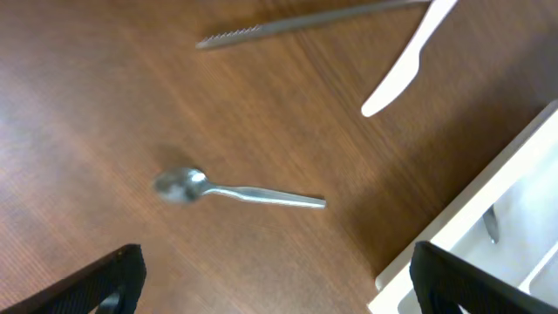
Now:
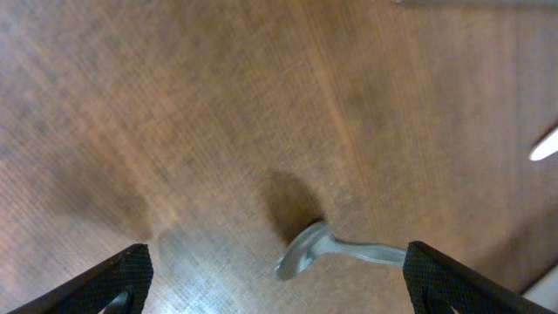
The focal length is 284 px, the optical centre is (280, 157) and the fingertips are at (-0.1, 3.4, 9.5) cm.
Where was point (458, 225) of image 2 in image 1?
[316, 170]
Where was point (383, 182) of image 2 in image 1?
[236, 144]
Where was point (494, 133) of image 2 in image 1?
[317, 103]
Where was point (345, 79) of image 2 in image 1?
[188, 91]
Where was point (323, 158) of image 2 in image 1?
[188, 134]
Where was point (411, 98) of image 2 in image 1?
[236, 93]
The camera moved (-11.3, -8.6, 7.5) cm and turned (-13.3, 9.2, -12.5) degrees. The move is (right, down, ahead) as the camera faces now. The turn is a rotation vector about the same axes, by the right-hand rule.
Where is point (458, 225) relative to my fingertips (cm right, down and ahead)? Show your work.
In image 1: (316, 170)
Lens distortion: small
With the camera's turn undone = (316, 170) rotated by (13.3, -9.2, 12.5) degrees = (274, 107)
Parallax in x = 274 - 458 = -184 px
Pixels from centre = 274 - 280 = -6 px
Depth = (focal length * move right - pixels from centre * move ahead) / parallax = (284 * (-11.3) - (-6) * 7.5) / (-184) = (-3209.2 - (-45)) / (-184) = -3164.2 / (-184) = 17.2 cm
Right of the camera = (x - centre x) * depth / focal length = (458 - 280) * 17.2 / 284 = 10.8 cm
Down from the camera = (y - centre y) * depth / focal length = (225 - 157) * 17.2 / 284 = 4.1 cm
From the fingertips = (right, down, depth) - fingertips = (10.8, 4.1, 17.2) - (-0.1, 3.4, 9.5) = (10.9, 0.7, 7.7) cm
Between the fingers? no
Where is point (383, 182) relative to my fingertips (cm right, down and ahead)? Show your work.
In image 1: (236, 144)
Lens distortion: small
With the camera's turn undone = (236, 144) rotated by (13.3, -9.2, 12.5) degrees = (197, 59)
Parallax in x = 197 - 383 = -186 px
Pixels from centre = 197 - 280 = -83 px
Depth = (focal length * move right - pixels from centre * move ahead) / parallax = (284 * (-11.3) - (-83) * 7.5) / (-186) = (-3209.2 - (-622.5)) / (-186) = -2586.7 / (-186) = 13.9 cm
Right of the camera = (x - centre x) * depth / focal length = (383 - 280) * 13.9 / 284 = 5.0 cm
Down from the camera = (y - centre y) * depth / focal length = (182 - 157) * 13.9 / 284 = 1.2 cm
From the fingertips = (right, down, depth) - fingertips = (5.0, 1.2, 13.9) - (-0.1, 3.4, 9.5) = (5.1, -2.2, 4.4) cm
Between the fingers? no
